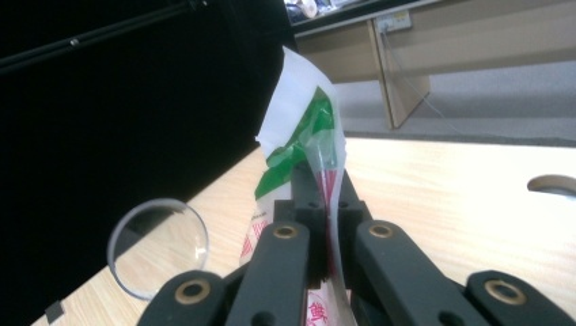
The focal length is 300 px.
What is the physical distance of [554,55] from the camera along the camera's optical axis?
120.6 cm

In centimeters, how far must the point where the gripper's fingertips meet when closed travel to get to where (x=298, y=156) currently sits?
1.9

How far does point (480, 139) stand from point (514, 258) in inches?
53.23

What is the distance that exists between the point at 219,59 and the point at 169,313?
1.296 meters

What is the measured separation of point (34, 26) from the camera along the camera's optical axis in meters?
0.877

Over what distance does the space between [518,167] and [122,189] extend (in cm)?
101.7

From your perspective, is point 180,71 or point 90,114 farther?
point 180,71

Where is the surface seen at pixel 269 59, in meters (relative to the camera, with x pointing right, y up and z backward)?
(-0.078, 0.466, -1.326)

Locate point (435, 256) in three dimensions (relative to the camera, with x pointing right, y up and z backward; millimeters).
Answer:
(157, -99, -312)

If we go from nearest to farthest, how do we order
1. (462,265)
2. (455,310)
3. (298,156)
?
1. (455,310)
2. (298,156)
3. (462,265)

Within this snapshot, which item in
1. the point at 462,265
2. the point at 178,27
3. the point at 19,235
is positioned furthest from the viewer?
the point at 178,27

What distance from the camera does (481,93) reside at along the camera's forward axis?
1790 mm

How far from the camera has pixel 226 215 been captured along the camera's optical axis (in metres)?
0.516

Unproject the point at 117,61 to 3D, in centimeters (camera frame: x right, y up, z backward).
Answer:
(-55.4, 33.0, -95.8)

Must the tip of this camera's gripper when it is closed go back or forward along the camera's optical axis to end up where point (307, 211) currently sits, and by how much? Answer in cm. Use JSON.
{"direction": "back", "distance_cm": 3.1}

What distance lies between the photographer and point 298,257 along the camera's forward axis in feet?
0.205

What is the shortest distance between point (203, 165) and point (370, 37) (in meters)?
1.088

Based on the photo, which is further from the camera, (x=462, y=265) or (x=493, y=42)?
(x=493, y=42)

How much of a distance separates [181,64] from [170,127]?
243 mm

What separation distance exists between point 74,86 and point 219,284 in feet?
3.456

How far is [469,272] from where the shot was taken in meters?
0.285

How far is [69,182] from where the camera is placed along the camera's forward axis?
0.858 m

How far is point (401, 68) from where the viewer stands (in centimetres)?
157.6

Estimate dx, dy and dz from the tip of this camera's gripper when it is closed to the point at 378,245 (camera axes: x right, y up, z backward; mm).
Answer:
(12, -12, 46)

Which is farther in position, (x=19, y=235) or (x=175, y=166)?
(x=175, y=166)

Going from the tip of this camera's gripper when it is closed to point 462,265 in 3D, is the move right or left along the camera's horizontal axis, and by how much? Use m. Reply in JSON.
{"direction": "right", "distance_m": 0.166}

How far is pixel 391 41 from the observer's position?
4.946 ft
